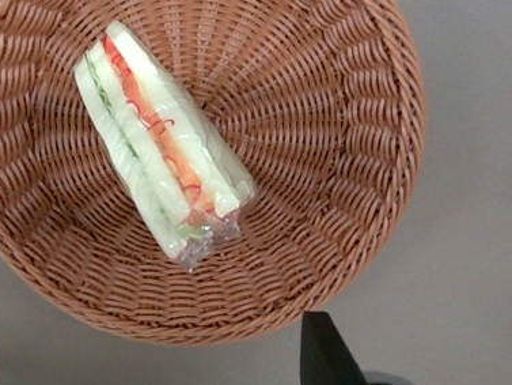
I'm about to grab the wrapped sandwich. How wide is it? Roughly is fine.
55mm
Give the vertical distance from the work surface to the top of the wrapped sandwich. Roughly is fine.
131mm
